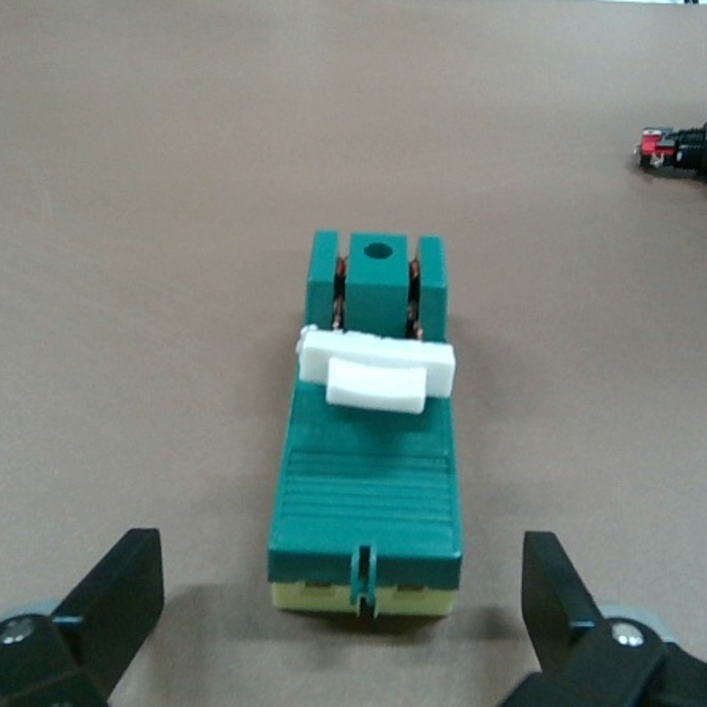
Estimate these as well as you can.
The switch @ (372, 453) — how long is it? 10.8 cm
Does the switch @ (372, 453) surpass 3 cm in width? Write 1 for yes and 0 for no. 1
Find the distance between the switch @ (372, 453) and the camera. 15.3 cm
